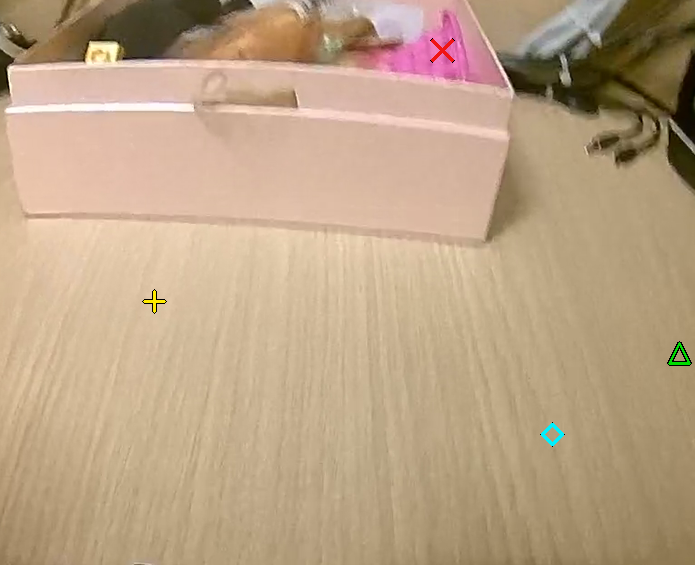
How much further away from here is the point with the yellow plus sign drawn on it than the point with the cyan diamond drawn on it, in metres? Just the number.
0.034
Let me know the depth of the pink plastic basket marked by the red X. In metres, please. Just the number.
0.277
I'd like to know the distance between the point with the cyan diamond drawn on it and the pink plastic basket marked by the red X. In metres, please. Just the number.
0.164
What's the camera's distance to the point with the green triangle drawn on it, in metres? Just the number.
0.244
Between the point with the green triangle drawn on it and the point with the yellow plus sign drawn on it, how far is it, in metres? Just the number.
0.197
